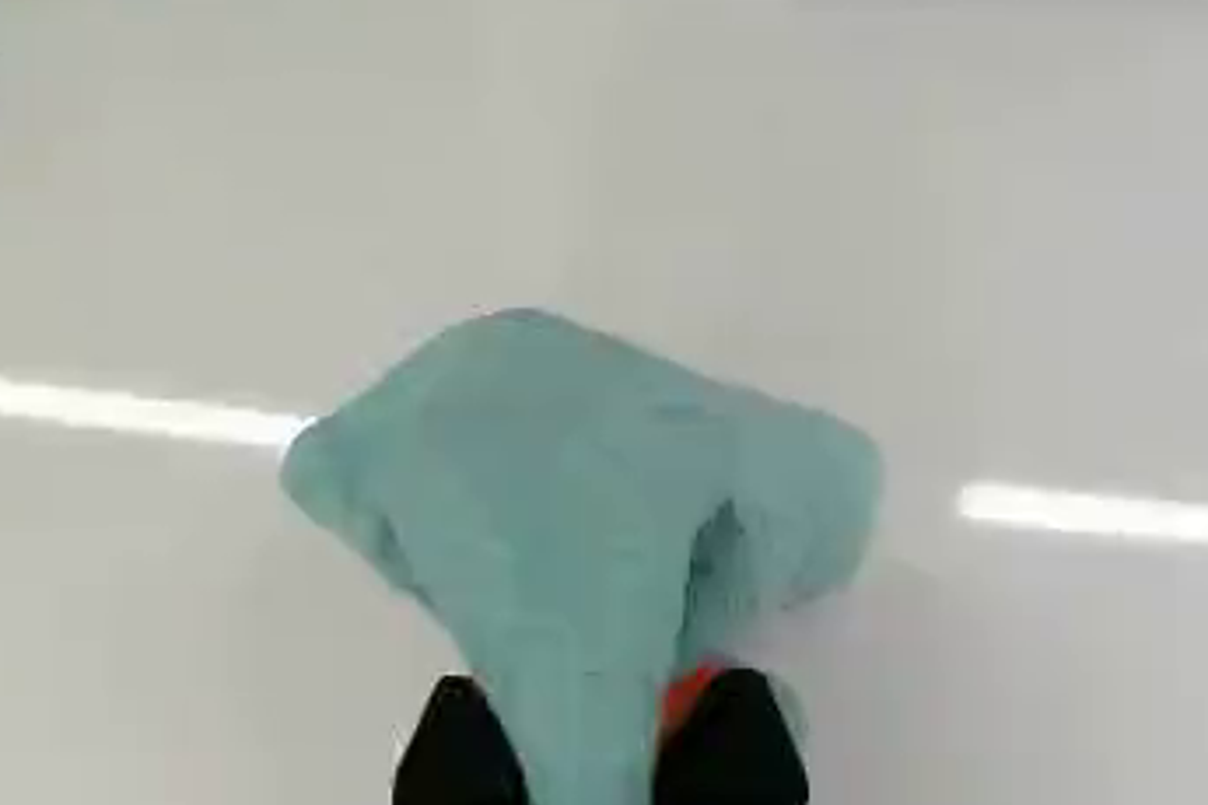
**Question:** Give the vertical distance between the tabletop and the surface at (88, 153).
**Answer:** 0.0 centimeters.

